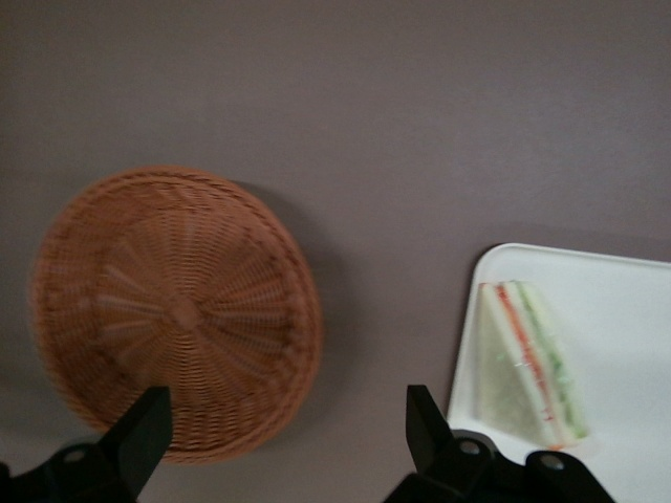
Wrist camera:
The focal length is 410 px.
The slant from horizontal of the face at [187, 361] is 3°.
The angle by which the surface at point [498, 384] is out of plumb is 89°.
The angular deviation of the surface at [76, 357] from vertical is 34°.
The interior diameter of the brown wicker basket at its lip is 10.8 inches.
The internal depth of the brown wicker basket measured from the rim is 1.7 inches.
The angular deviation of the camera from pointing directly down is 11°.
